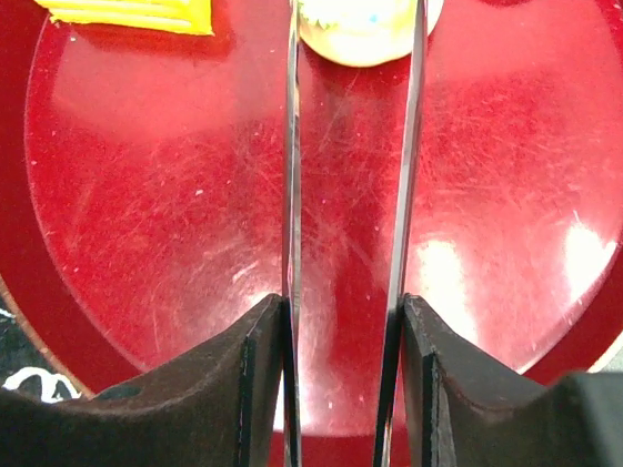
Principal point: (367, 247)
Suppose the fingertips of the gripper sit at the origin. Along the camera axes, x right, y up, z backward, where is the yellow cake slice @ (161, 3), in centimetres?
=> (-7.5, 11.6, -4.3)
